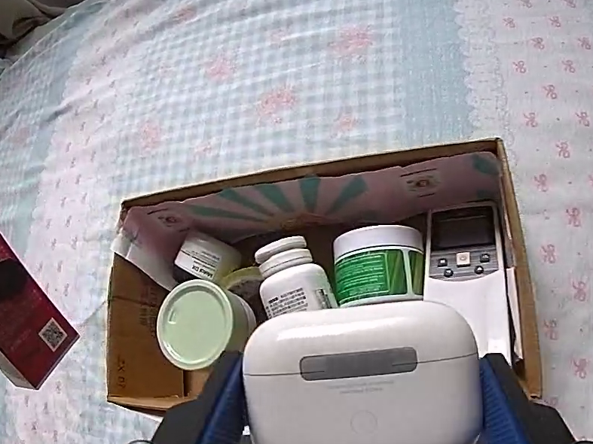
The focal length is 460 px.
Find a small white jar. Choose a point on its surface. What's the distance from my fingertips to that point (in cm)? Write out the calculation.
Where the fingertips would meet: pixel (361, 371), depth ≈ 12.9 cm
Small white jar: pixel (203, 257), depth ≈ 37.4 cm
Ahead = object depth − fingertip depth = 37.4 − 12.9 = 24.5 cm
Right of the fingertips ≈ -13.1 cm
Down from the fingertips ≈ -2.6 cm
Total distance = √(ahead² + right² + down²) = √(24.5² + (-13.1)² + (-2.6)²) = 27.9 cm
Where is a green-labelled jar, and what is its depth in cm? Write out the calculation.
Position in the image: (377, 265)
Edge pixels: (334, 267), (424, 259)
Size in the image = √((424 − 334)² + (267 − 259)²) = 90 px
True size ≈ 6.5 cm
Distance = focal length × true size ÷ size in the image = 460 × 6.5 ÷ 90 = 33.2 cm
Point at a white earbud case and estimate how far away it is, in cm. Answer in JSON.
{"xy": [359, 385], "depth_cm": 9.9}
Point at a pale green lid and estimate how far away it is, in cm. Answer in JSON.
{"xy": [197, 318], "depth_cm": 32.3}
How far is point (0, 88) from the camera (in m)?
0.697
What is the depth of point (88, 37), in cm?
63.3
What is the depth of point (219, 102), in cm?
49.4
